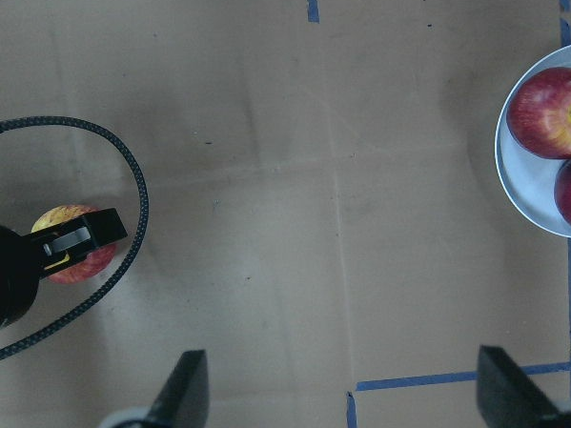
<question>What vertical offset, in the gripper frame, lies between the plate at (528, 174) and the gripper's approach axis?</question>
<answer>up 0.055 m</answer>
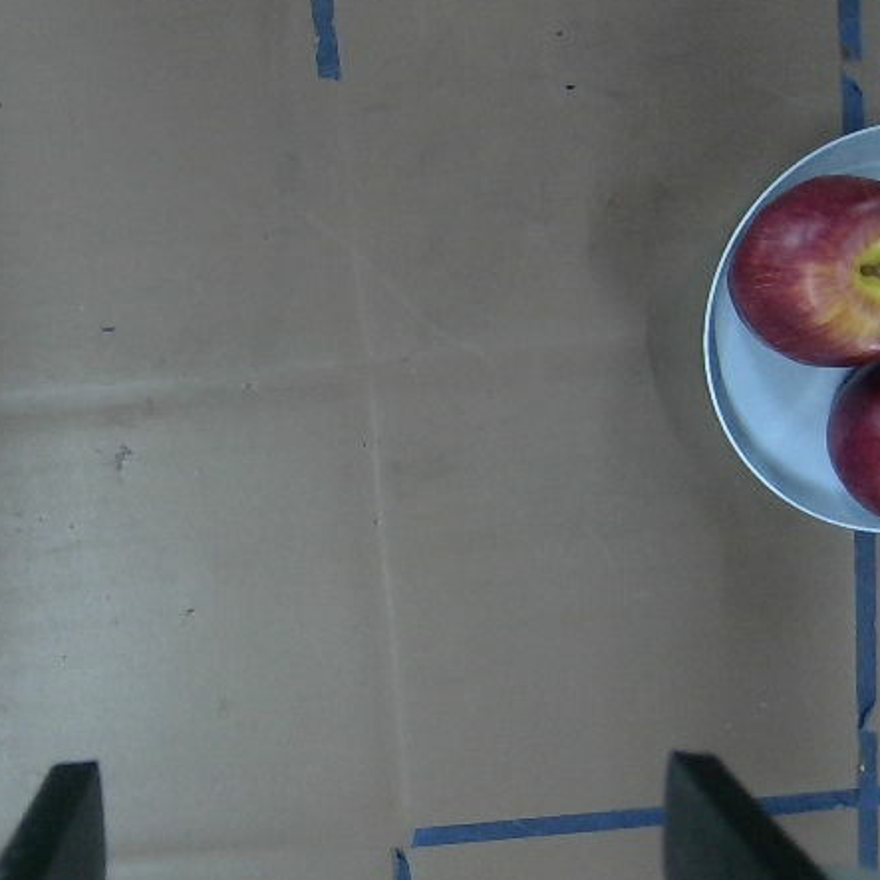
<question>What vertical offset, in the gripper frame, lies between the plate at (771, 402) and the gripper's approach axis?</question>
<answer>up 0.052 m</answer>
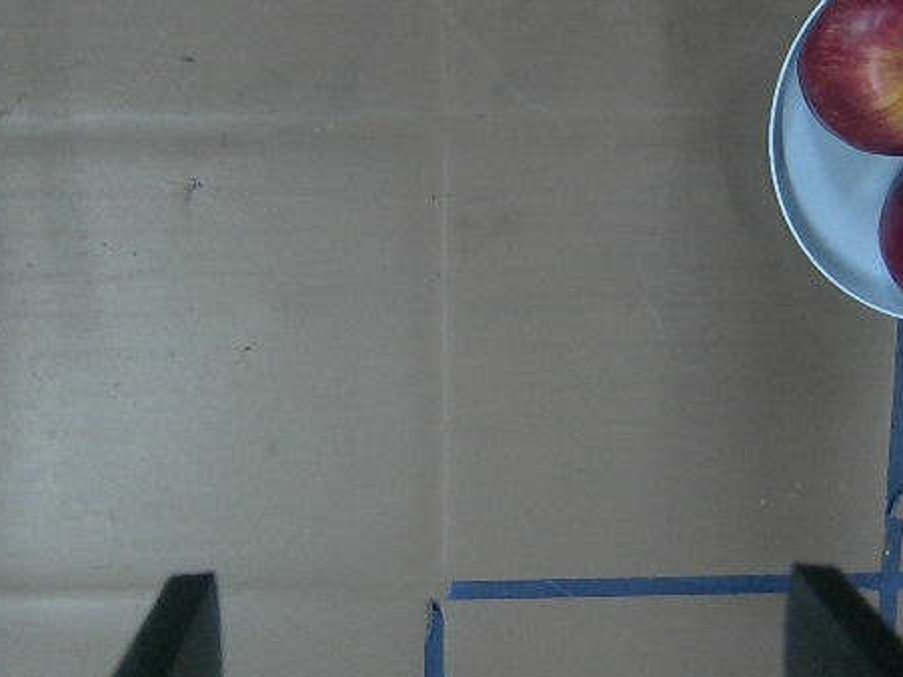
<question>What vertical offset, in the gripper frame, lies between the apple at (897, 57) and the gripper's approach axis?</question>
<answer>up 0.116 m</answer>
